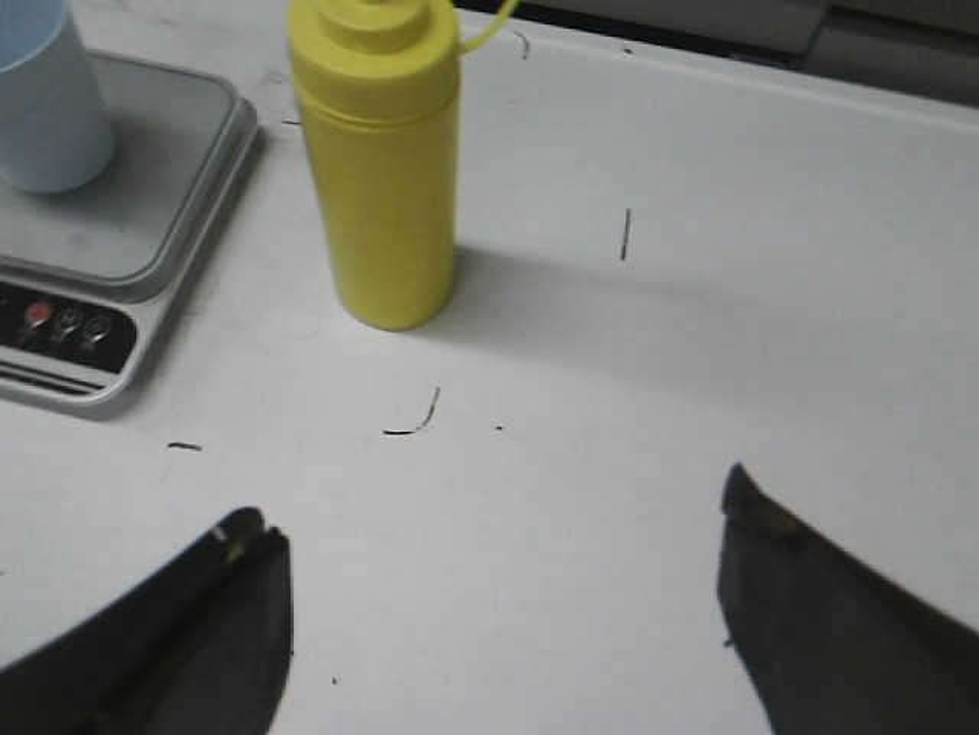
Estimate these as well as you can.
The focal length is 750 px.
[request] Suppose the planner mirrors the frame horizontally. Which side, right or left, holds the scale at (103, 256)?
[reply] right
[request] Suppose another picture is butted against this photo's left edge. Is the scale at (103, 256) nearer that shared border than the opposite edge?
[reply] yes
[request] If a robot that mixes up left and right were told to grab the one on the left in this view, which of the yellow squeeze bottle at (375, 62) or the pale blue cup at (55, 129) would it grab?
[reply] the yellow squeeze bottle
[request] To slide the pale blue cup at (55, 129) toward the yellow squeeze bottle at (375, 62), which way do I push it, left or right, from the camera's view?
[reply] right
